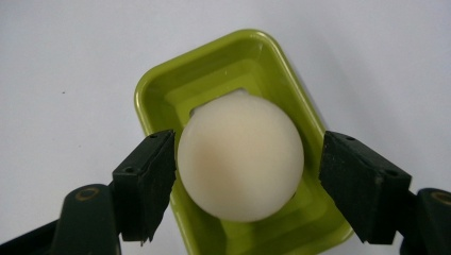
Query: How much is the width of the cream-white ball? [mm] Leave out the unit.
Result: 64
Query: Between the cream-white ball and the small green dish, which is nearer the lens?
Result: cream-white ball
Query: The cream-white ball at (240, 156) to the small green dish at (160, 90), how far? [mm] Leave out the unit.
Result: 70
